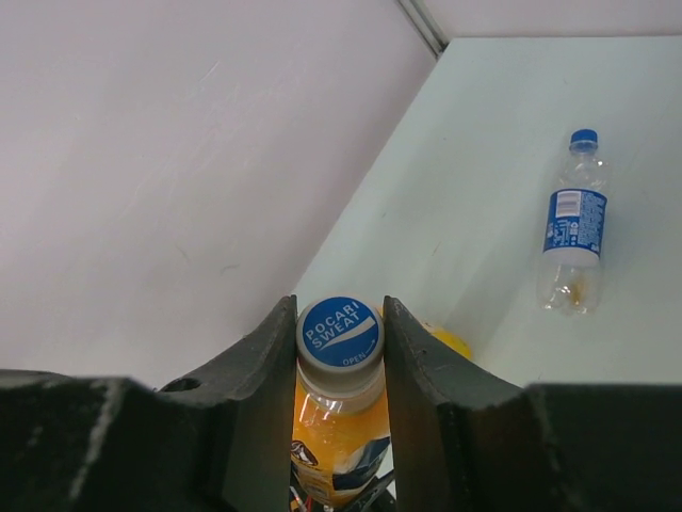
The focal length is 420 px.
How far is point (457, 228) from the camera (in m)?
0.636
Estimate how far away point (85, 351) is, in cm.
70.9
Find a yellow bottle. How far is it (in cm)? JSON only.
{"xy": [337, 394], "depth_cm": 13.2}
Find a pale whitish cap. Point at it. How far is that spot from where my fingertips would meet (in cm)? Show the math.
Where the fingertips would meet: at (342, 305), depth ≈ 14.9 cm
Pale whitish cap: at (339, 330), depth ≈ 12.8 cm
Forward = object depth - fingertip depth = 12.8 - 14.9 = -2.1 cm
Right of the fingertips ≈ -0.1 cm
Down from the fingertips ≈ 0.5 cm
Total distance = sqrt(forward^2 + right^2 + down^2) = sqrt((-2.1)^2 + (-0.1)^2 + 0.5^2) = 2.2 cm
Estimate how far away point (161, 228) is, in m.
0.700
